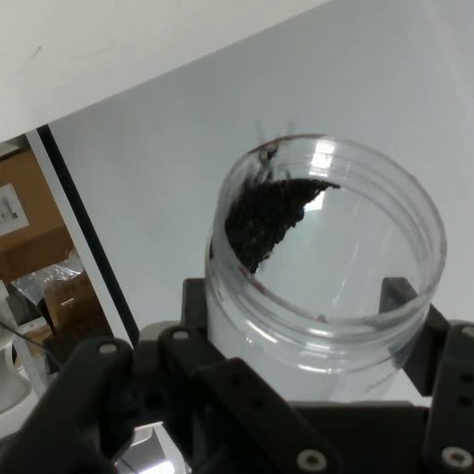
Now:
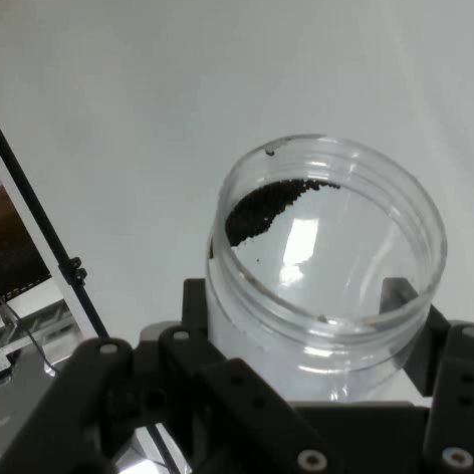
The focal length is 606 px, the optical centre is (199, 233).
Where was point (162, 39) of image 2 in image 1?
[245, 139]
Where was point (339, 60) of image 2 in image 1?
[423, 161]
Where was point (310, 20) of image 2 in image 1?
[393, 122]
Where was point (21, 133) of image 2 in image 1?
[107, 223]
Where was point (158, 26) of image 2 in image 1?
[241, 127]
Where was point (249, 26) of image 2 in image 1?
[331, 127]
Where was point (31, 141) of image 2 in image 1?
[115, 231]
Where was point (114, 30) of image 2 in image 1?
[200, 130]
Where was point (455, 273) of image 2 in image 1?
out of view
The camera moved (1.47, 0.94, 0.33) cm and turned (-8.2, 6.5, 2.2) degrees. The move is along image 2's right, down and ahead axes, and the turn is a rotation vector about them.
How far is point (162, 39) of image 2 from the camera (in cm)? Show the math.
In image 1: (245, 139)
Lens distortion: small
With the camera's turn undone = (245, 139) rotated by (8.2, -6.5, -2.2) degrees = (171, 47)
Shift in x = 171 − 162 = 9 px, too small to triangulate
Depth by eye ≈ 101.2 cm
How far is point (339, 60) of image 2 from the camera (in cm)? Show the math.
In image 1: (423, 161)
Lens distortion: small
With the camera's turn undone = (423, 161) rotated by (8.2, -6.5, -2.2) degrees = (348, 68)
Shift in x = 348 − 339 = 9 px, too small to triangulate
Depth by eye ≈ 100.1 cm
